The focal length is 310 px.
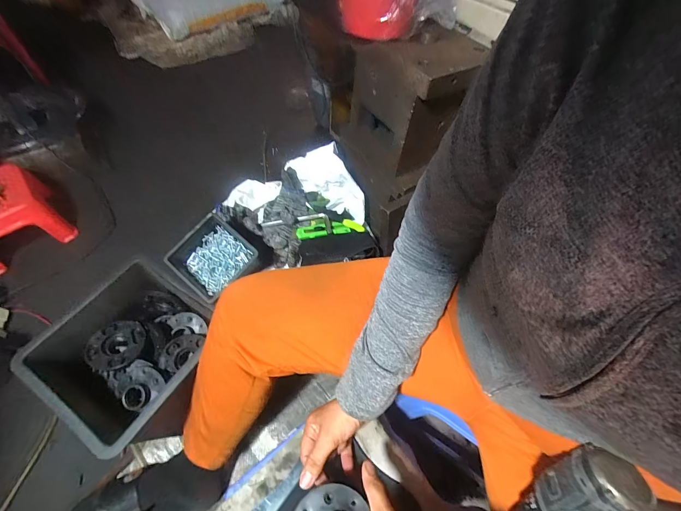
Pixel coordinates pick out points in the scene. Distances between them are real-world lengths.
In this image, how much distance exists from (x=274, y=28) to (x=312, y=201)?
2.188 m

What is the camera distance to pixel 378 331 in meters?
0.380

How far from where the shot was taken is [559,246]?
0.564ft

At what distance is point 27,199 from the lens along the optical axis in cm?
82.7

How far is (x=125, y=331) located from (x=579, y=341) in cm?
70.9

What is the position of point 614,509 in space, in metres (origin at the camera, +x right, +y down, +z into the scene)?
(0.218, 0.202, 0.243)

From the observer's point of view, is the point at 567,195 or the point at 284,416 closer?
the point at 567,195

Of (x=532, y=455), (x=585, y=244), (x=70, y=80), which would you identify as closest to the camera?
(x=585, y=244)

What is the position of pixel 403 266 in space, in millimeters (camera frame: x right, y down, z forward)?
(74, 12, 360)

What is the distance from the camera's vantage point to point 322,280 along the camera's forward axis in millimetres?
431

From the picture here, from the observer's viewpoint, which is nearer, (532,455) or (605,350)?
(605,350)

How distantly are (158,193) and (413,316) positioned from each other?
5.044 ft

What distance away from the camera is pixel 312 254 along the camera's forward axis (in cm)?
68.3

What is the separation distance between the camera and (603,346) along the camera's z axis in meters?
0.174

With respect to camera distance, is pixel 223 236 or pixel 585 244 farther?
pixel 223 236

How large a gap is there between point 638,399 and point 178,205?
69.26 inches

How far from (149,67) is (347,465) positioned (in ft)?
5.938

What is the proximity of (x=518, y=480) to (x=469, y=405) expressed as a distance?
3.46 inches

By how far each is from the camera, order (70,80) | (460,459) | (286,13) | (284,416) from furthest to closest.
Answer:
(286,13) → (70,80) → (284,416) → (460,459)

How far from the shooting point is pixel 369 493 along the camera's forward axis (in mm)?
330

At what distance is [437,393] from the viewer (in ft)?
1.429

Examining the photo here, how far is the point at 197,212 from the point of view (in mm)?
1619

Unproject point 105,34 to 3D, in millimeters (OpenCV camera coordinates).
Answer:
(-1047, -986, 1365)
